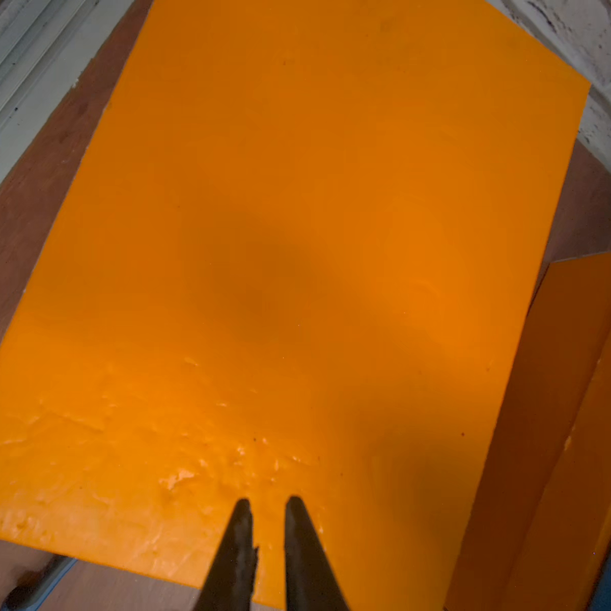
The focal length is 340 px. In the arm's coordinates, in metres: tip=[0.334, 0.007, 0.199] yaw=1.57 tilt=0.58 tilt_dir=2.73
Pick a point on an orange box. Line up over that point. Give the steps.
Orange box: at (263, 336)
Spot straight below the gripper: (233, 435)
Offset right in the picture ≈ 0.014 m
Offset up in the picture ≈ 0.044 m
Picture right, in the arm's axes = (cos(yaw), sin(yaw)) = (cos(1.57), sin(1.57)) = (0.001, 1.000)
Picture up, in the arm's axes = (-sin(yaw), cos(yaw)) = (-1.000, 0.001)
Move = offset right × picture right + offset up × picture up = 0.014 × (0.001, 1.000) + 0.044 × (-1.000, 0.001) = (-0.044, 0.014) m
New position = tip + move = (0.334, 0.007) + (-0.044, 0.014) = (0.290, 0.021) m
Length of the move = √((-0.044)² + 0.014²) = 0.046 m
Lined up already (within 0.02 m)? 0.046 ≥ 0.02, so no
